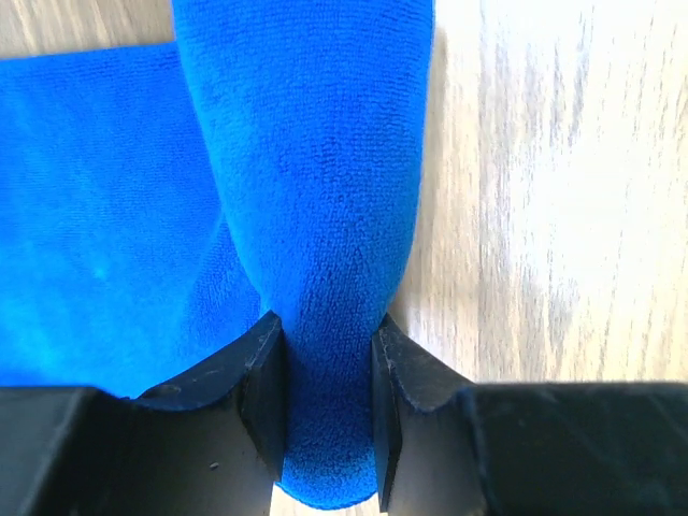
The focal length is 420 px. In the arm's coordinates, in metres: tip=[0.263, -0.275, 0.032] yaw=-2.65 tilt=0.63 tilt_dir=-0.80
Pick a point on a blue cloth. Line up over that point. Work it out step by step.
Blue cloth: at (152, 253)
Spot straight below the gripper: (330, 309)
Offset right in the image ≈ -0.079 m
Offset up in the image ≈ 0.013 m
Image right, in the arm's axes = (cos(yaw), sin(yaw)) = (cos(-2.65), sin(-2.65)) = (-0.882, -0.472)
Image up, in the arm's axes = (-sin(yaw), cos(yaw)) = (0.472, -0.882)
Move = offset right · image right + offset up · image up = -0.079 · (-0.882, -0.472) + 0.013 · (0.472, -0.882) = (0.076, 0.026) m
Goal = tip + move = (0.263, -0.275) + (0.076, 0.026) = (0.339, -0.249) m
Distance to move = √(0.076² + 0.026²) = 0.080 m
Lined up before the move (within 0.02 m)? 0.080 ≥ 0.02, so no
